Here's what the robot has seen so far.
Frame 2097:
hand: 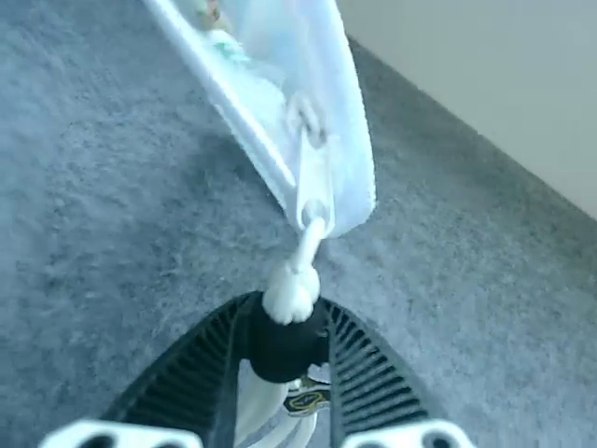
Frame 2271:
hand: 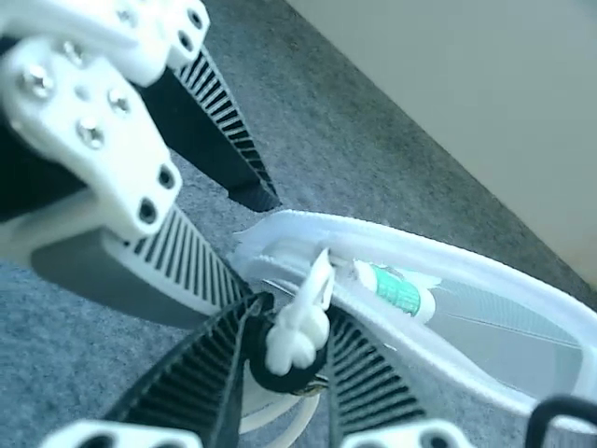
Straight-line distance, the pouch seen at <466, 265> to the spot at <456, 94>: 18.5 in.
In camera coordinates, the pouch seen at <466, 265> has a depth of 4.6 in.
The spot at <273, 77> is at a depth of 17.0 in.
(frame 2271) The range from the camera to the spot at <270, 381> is 4.2 in.
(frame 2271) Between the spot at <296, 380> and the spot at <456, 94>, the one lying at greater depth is the spot at <456, 94>.
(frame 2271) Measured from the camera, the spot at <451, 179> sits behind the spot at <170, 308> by 16.0 in.
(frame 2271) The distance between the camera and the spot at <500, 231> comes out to 19.9 in.
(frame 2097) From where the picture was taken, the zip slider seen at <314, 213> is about 4.7 in away.
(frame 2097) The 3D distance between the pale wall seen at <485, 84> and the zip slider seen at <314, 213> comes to 16.1 in.
